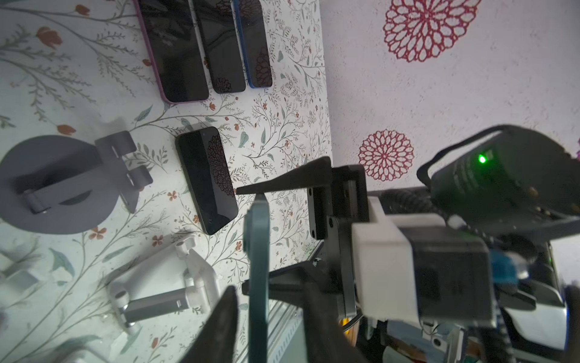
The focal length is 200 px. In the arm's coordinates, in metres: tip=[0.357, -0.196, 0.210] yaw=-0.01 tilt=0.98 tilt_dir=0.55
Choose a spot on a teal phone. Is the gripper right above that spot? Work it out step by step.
Teal phone: pixel (257, 267)
Spot straight below the gripper: (119, 229)
Error right in the picture ~ -0.011 m (as if seen from straight overhead; perspective puts the point's pixel right of the landing spot)
Error up in the picture ~ 0.017 m (as if seen from straight overhead; perspective puts the point's pixel below the landing spot)
Picture right, in the arm's axes = (cos(yaw), sin(yaw)) = (cos(-0.01), sin(-0.01)) = (1.000, -0.010)
Picture up, in the arm's axes = (-sin(yaw), cos(yaw)) = (0.010, 1.000)
Move = error right * picture right + error up * picture up = -0.011 * (1.000, -0.010) + 0.017 * (0.010, 1.000) = (-0.011, 0.017) m
Goal = tip + move = (0.357, -0.196) + (-0.011, 0.017) = (0.346, -0.179) m
Length of the move = sqrt((-0.011)**2 + 0.017**2) = 0.02025 m
Lined up (within 0.02 m)? 0.02025 >= 0.02, so no
